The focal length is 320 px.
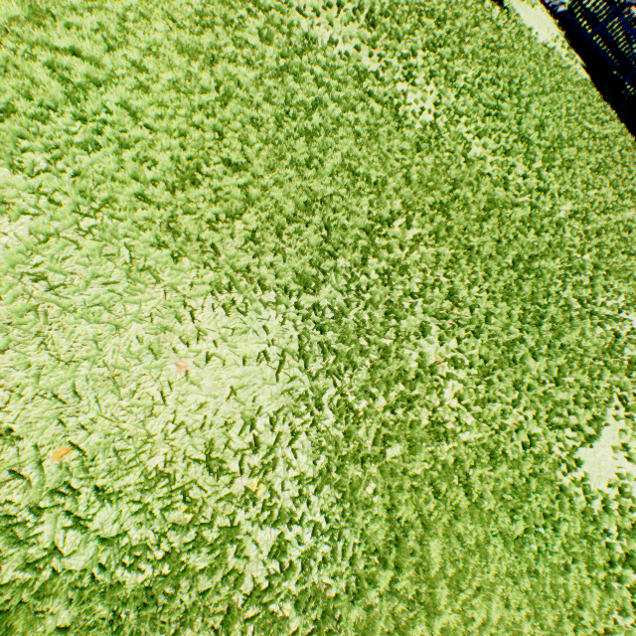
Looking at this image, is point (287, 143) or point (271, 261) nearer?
point (271, 261)

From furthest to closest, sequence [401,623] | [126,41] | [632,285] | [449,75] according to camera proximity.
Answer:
[632,285], [449,75], [126,41], [401,623]

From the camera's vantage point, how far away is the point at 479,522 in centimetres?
272

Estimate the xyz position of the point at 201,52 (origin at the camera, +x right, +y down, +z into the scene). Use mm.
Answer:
(-1100, -2505, 2996)

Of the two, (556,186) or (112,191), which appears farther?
(556,186)

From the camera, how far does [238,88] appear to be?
307 centimetres

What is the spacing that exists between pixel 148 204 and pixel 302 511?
2444mm

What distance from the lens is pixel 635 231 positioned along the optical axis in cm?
731

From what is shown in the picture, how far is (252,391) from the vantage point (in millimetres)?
2264

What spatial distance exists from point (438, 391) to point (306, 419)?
4.53 feet

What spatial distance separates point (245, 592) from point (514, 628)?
2.24 metres

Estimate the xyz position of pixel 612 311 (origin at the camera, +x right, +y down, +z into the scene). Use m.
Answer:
(4.96, -0.11, 5.35)

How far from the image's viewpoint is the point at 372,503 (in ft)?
7.68

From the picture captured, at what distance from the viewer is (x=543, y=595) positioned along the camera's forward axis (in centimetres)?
278

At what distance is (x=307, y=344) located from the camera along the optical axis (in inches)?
102

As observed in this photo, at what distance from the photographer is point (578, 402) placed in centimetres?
393

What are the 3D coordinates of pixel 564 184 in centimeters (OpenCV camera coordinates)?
(486, -263, 626)

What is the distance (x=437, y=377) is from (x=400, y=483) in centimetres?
104

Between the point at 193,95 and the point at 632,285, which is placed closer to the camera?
the point at 193,95

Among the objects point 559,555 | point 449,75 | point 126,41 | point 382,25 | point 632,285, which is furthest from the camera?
point 632,285

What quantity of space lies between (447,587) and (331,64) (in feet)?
17.8

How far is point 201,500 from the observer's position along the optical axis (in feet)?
6.29

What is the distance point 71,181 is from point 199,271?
103 cm
